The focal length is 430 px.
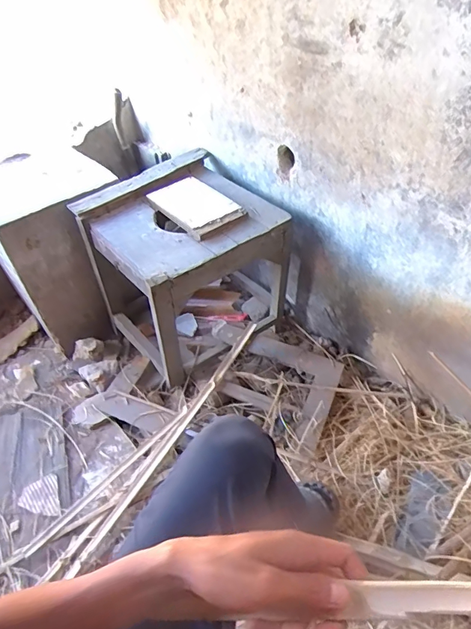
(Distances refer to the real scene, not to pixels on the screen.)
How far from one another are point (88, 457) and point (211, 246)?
1.998 ft

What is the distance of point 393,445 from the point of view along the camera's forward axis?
104.7 centimetres

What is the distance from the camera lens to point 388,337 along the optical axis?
3.783 feet

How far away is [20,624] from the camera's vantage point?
383 millimetres

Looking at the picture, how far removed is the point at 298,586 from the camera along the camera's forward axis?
0.325 meters

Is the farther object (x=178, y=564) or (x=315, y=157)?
(x=315, y=157)

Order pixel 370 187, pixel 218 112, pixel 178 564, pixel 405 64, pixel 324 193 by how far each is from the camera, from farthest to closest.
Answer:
pixel 218 112, pixel 324 193, pixel 370 187, pixel 405 64, pixel 178 564

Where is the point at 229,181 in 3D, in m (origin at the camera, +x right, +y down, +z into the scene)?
(-0.016, -0.377, 1.222)

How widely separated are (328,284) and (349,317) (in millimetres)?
112

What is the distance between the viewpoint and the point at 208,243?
3.395ft

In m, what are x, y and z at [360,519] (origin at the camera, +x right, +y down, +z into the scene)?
(0.270, 0.444, 0.930)

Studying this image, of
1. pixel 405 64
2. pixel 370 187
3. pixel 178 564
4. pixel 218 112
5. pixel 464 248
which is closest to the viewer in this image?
pixel 178 564

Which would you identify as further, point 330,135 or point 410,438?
point 410,438

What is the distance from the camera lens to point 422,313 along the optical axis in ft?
3.290

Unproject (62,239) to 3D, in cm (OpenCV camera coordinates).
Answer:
(-45.6, -19.7, 113.4)

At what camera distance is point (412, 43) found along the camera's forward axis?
0.731 m

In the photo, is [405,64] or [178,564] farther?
[405,64]

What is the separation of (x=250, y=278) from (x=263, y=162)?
0.434 meters

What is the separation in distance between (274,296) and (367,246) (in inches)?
14.52

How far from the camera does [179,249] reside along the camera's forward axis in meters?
1.009

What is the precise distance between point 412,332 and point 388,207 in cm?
33.1

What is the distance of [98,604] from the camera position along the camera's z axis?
1.222 feet

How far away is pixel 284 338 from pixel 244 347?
0.180 m
